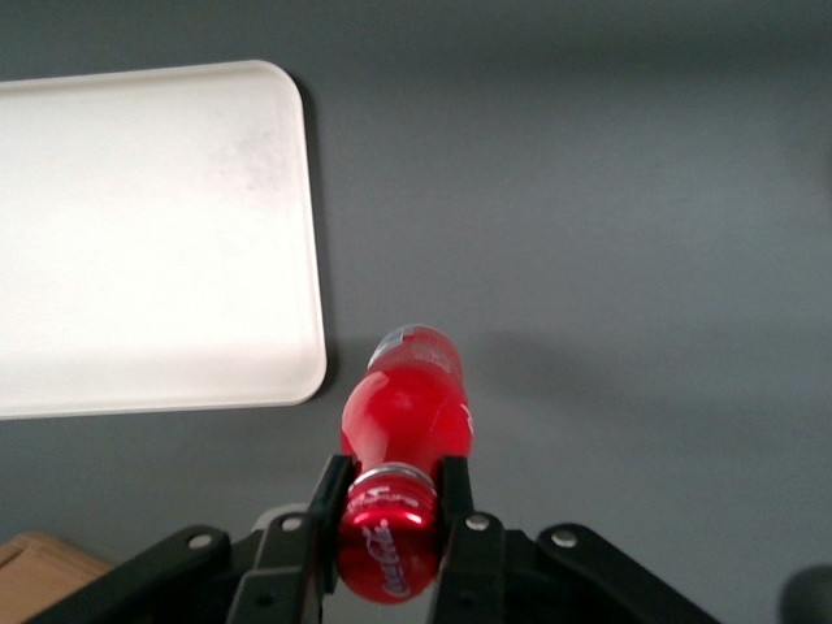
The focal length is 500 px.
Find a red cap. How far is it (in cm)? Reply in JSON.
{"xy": [388, 529], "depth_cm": 11.7}
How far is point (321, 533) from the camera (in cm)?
11.4
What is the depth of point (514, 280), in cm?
40.8
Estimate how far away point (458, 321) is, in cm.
41.4
